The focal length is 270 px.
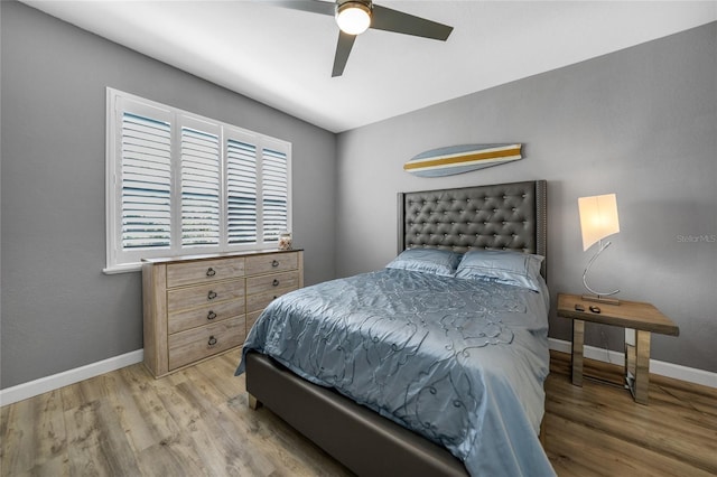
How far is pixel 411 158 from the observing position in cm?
341

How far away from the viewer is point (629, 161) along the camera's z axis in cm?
221

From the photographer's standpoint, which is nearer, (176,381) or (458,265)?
(176,381)

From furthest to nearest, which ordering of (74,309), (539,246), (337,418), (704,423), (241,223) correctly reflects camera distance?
(241,223), (539,246), (74,309), (704,423), (337,418)

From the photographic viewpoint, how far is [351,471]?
1319mm

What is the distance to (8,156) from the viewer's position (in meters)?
1.76

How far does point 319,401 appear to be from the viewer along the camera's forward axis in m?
1.35

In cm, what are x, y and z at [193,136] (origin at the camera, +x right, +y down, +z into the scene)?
(-160, -99, 263)

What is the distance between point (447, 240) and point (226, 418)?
2.51 metres

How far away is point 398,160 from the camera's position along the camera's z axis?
11.6 feet

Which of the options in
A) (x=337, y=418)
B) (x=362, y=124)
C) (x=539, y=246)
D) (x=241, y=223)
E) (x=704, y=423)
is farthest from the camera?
(x=362, y=124)

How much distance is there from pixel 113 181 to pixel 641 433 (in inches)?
153

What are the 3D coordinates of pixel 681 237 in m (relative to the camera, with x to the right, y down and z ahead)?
(2.42, 0.00, 2.04)

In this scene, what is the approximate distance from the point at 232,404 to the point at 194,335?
0.81 meters

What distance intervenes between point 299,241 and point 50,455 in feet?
8.82

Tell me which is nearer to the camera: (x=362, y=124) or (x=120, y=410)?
(x=120, y=410)

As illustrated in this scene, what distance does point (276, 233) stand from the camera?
3.47 metres

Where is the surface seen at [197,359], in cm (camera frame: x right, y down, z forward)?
(-138, 104, 233)

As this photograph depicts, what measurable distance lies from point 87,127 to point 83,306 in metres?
1.36

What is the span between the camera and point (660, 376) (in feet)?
6.85

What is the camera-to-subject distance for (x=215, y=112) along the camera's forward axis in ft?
9.18

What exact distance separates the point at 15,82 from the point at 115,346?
197 centimetres
